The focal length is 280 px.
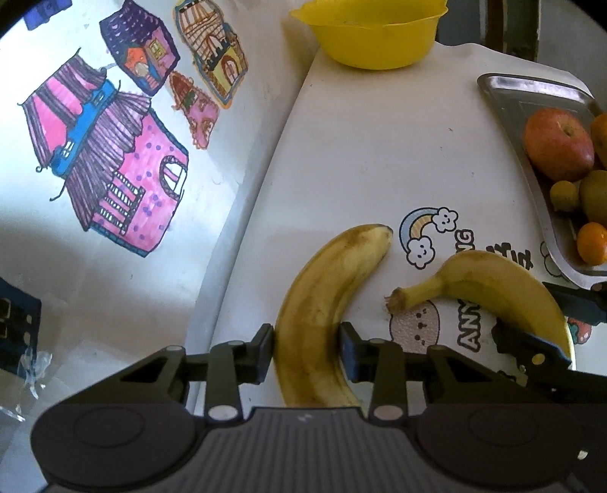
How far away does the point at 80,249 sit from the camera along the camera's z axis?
98mm

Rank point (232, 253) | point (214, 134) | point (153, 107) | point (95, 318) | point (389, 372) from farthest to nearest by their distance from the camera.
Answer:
1. point (232, 253)
2. point (214, 134)
3. point (153, 107)
4. point (95, 318)
5. point (389, 372)

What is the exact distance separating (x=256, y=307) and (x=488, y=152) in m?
0.25

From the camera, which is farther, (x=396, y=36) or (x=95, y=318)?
(x=396, y=36)

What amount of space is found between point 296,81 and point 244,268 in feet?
0.94

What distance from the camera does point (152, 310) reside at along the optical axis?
136 millimetres

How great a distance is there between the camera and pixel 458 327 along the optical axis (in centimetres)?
15.2

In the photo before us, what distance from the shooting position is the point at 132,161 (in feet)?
0.40

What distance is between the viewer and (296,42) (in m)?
0.34

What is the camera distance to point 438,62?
30.1cm

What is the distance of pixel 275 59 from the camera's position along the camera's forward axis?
27.5 centimetres

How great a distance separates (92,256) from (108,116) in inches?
2.77

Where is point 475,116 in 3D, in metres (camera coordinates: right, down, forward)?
(0.184, -0.159, 0.233)

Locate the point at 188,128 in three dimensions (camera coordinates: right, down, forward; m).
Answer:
(-0.075, -0.086, 0.154)

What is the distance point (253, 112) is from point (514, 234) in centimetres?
24.7

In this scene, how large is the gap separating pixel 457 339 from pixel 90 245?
0.20m

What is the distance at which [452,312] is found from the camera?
157 mm

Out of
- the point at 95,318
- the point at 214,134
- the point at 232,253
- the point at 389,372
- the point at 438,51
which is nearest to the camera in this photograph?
the point at 389,372

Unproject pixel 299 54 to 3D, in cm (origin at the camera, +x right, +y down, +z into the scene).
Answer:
(-0.9, -32.1, 34.5)

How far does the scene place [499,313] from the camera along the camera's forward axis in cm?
13.4

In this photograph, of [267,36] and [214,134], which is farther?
[267,36]

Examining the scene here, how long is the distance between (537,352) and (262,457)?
13.7cm

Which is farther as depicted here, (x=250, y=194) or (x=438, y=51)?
(x=438, y=51)
